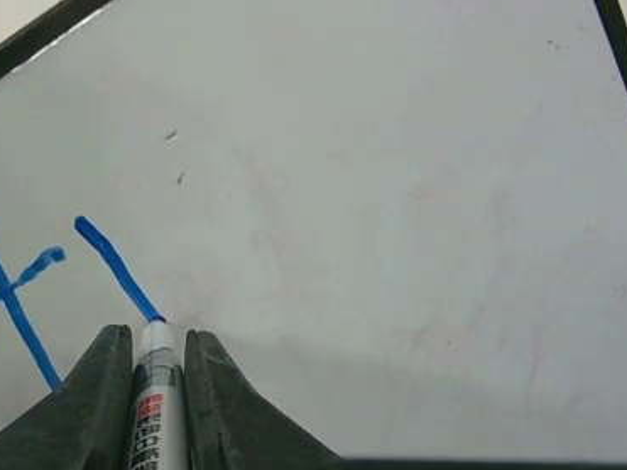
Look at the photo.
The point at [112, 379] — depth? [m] 0.107 m
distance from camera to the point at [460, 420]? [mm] 220 mm
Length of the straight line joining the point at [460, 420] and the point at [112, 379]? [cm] 13.7 cm
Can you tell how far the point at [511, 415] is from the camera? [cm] 22.7 cm
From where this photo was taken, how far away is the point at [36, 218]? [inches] 6.3 in
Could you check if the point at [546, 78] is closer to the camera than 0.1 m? no
